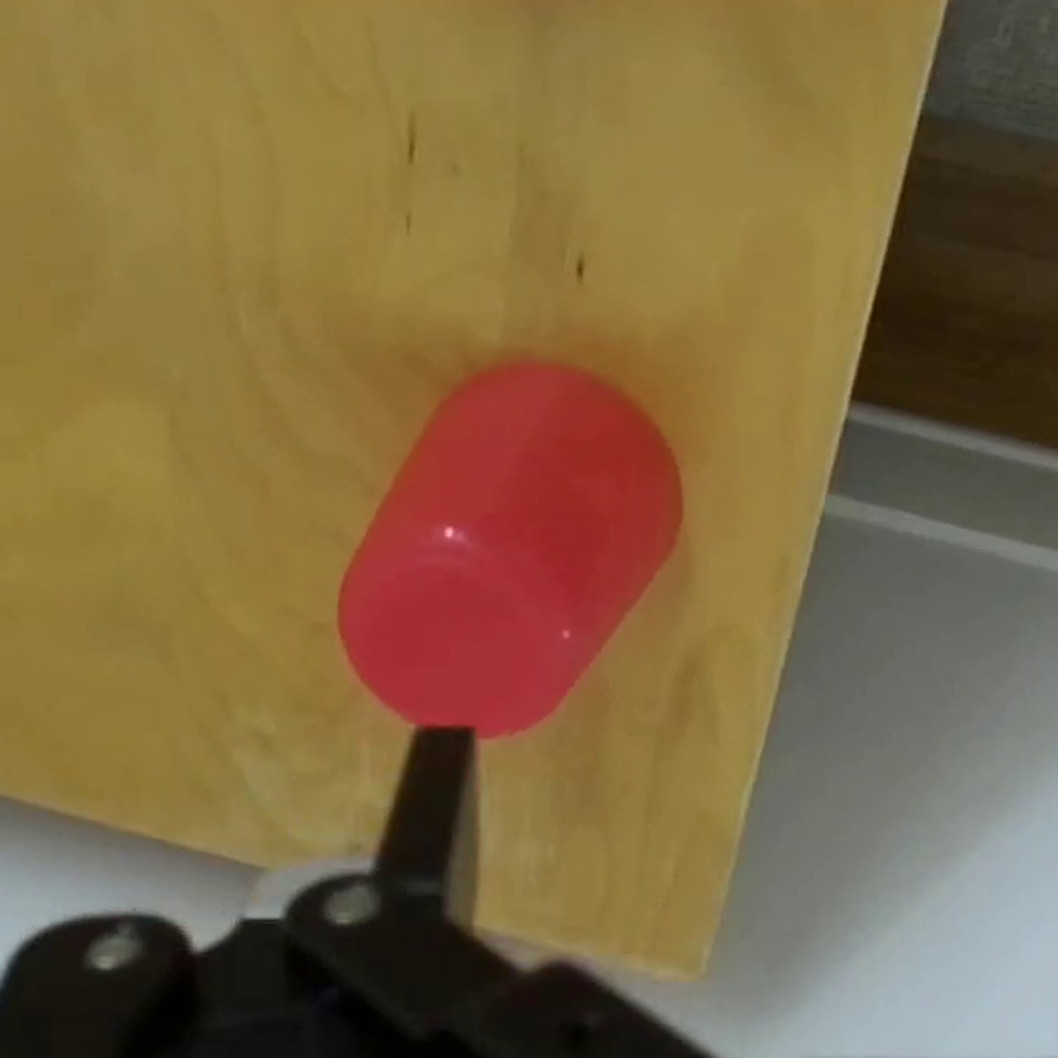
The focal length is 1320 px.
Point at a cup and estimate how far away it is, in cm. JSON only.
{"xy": [513, 544], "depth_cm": 28.8}
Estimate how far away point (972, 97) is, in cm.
98.8
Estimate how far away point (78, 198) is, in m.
0.357
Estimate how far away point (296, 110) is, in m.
0.328
